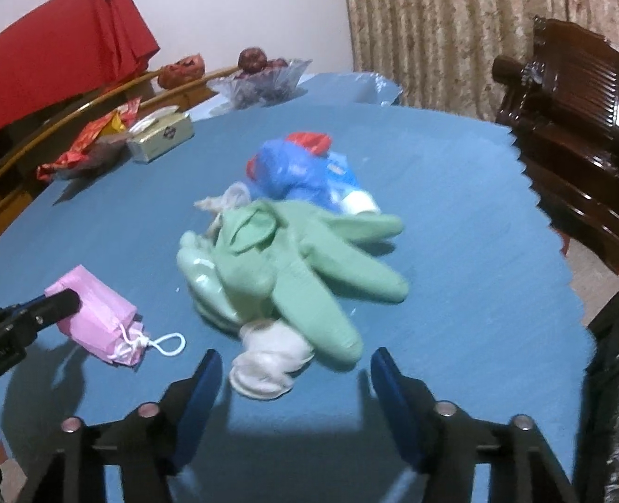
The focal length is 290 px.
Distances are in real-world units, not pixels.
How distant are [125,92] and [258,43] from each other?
1053 mm

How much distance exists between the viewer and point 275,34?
1.608 meters

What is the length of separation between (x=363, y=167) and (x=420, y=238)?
125 millimetres

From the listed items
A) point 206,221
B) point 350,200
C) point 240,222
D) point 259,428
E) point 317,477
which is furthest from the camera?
point 206,221

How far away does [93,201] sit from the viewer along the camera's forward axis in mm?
402

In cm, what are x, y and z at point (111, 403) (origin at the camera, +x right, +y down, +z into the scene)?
(-12.8, 9.6, 13.4)

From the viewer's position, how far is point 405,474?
0.311 ft

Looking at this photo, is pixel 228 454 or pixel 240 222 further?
pixel 240 222

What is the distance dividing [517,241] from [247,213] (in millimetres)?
211

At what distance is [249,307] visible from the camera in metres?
0.140

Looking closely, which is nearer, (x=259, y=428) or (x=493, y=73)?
(x=259, y=428)

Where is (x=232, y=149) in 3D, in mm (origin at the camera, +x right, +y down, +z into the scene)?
(-115, -156, 405)

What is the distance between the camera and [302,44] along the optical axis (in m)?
1.777

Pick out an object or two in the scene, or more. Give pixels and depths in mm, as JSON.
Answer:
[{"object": "green gloves", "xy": [292, 264], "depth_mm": 150}]

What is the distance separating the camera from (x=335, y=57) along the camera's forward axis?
2021mm

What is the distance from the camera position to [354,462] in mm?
104

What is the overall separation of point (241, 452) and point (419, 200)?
236 millimetres

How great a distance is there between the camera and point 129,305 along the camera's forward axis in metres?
0.170
